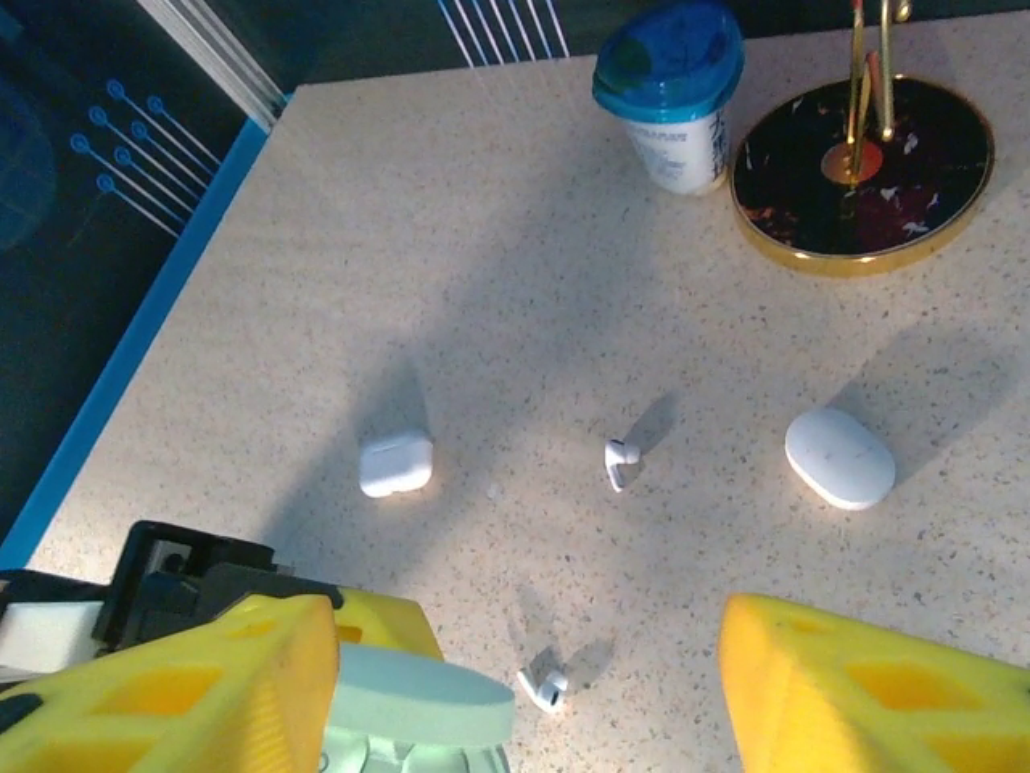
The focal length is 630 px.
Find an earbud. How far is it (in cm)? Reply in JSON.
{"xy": [549, 696], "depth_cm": 35.5}
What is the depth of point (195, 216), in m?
0.762
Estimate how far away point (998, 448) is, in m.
0.331
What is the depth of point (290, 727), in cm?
7.7
